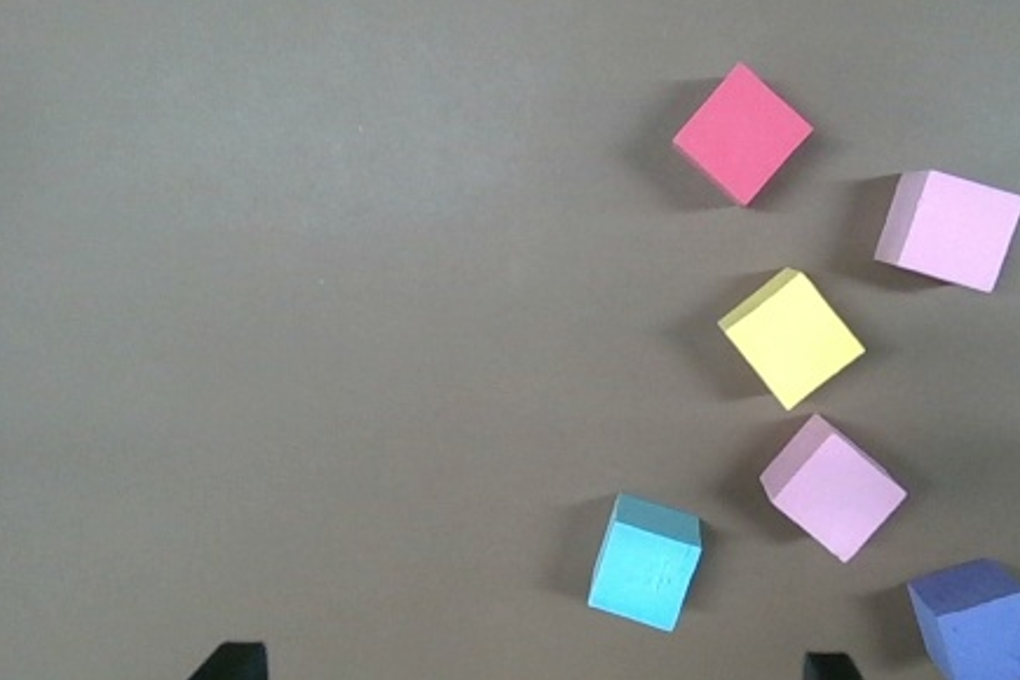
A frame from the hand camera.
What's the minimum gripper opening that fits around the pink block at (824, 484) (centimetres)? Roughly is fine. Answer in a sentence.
Width-wise, the pink block at (824, 484) comes in at 8 centimeters.
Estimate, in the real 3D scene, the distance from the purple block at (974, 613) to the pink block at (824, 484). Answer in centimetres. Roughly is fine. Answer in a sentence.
The purple block at (974, 613) and the pink block at (824, 484) sit about 13 centimeters from each other.
